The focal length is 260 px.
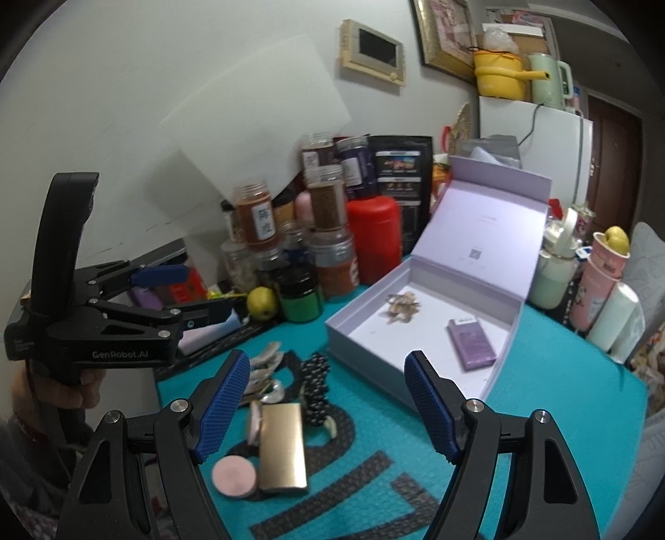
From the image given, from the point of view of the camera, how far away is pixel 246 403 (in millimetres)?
296

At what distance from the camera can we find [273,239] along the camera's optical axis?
0.426 metres

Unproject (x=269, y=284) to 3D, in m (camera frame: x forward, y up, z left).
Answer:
(0.448, -0.002, 0.102)

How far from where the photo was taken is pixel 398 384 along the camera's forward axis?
27.2 cm

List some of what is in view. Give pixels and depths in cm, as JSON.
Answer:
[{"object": "gold case", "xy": [284, 447], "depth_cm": 21.7}]

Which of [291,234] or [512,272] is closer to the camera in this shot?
[512,272]

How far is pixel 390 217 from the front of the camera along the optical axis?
41.6 cm

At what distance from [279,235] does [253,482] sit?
0.378m

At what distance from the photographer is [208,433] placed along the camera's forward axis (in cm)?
6.8

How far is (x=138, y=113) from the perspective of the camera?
10.98 inches

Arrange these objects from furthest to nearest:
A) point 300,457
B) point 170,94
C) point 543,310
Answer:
point 543,310
point 170,94
point 300,457

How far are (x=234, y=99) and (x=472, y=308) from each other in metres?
0.543

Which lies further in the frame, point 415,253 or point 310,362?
point 415,253

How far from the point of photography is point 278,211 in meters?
0.456

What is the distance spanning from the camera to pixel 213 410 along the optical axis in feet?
0.245

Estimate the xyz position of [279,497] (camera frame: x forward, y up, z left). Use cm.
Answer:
(19.7, -22.5, 5.1)

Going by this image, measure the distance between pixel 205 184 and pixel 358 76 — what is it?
1.530 feet

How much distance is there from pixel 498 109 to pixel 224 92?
100.0 cm
